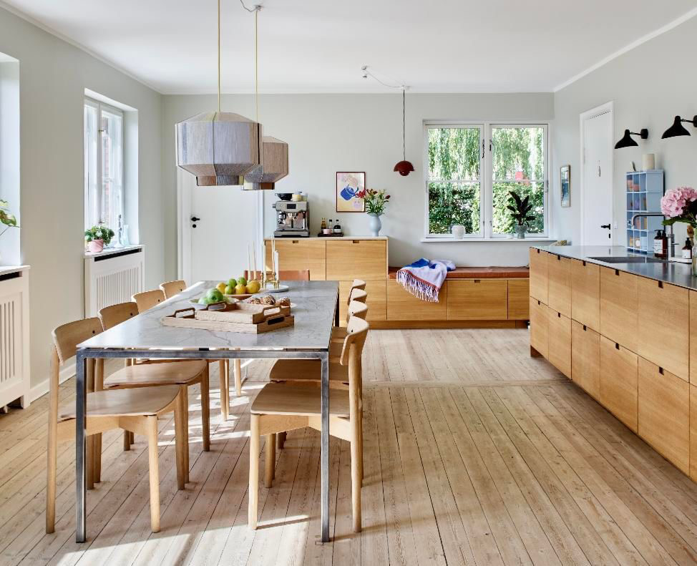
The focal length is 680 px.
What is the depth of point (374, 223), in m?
7.746
